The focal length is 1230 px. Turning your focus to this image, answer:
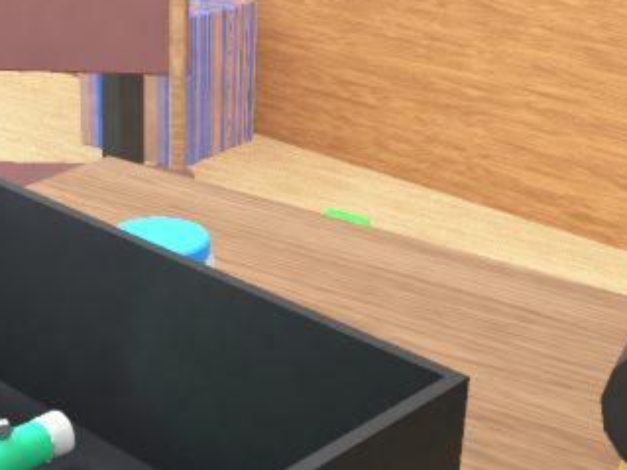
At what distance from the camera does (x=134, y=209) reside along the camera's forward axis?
1.340 m

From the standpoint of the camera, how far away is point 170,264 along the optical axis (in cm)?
80.1

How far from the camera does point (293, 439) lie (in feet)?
2.507

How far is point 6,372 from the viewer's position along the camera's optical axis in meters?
0.969

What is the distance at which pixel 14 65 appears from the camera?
6.819ft

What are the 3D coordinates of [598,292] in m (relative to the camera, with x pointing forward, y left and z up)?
(1.193, -0.280, -0.056)

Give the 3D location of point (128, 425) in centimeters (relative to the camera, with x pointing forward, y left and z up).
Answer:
(87.9, 13.0, -13.5)

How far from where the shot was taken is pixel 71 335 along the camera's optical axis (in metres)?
0.897

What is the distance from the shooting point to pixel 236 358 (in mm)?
781

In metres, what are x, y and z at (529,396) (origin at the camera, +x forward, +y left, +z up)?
(0.996, -0.177, -0.132)

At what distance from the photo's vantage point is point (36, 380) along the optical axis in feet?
3.097

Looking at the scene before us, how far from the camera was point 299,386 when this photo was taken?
74.8cm
